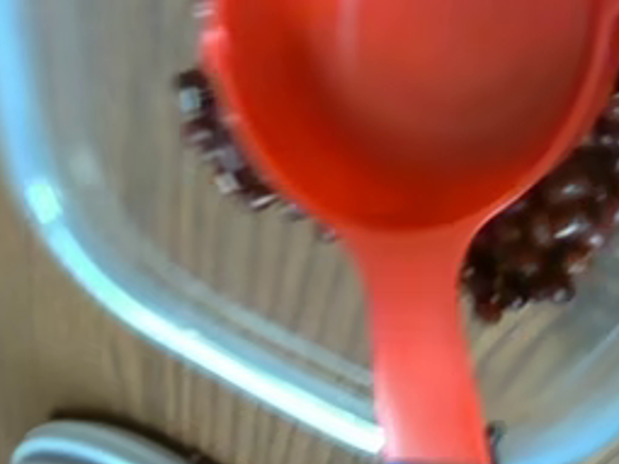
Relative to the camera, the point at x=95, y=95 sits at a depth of 236 mm.
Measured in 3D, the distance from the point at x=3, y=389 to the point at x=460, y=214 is 328 mm.
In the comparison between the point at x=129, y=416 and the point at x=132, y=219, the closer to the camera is the point at x=132, y=219.
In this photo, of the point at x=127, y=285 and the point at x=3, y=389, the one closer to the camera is the point at x=127, y=285.
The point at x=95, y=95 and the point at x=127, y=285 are 102 mm apart.
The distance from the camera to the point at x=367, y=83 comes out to 142 mm.
